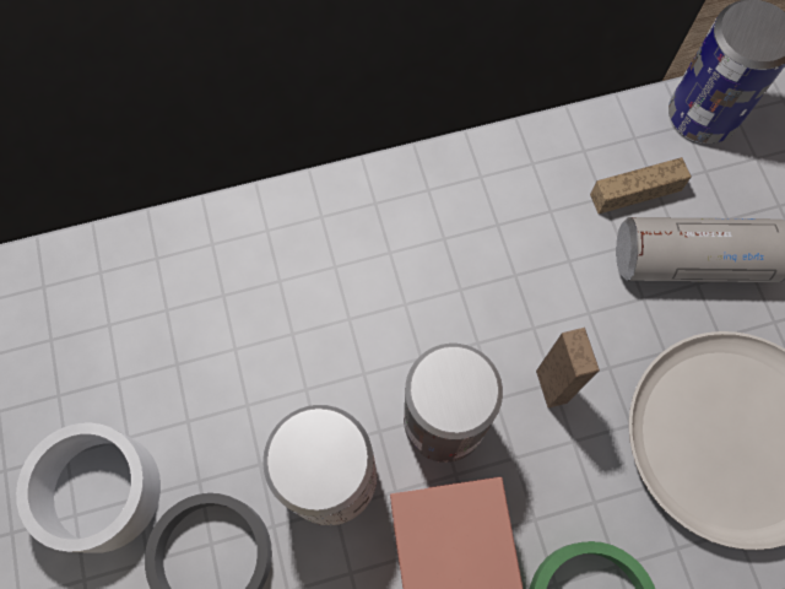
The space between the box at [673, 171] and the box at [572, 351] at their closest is 0.146m.
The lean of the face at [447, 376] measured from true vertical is 90 deg.
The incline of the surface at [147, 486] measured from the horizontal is 89 deg.
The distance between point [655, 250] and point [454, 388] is 0.225m.
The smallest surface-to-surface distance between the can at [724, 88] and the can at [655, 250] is 0.087m.
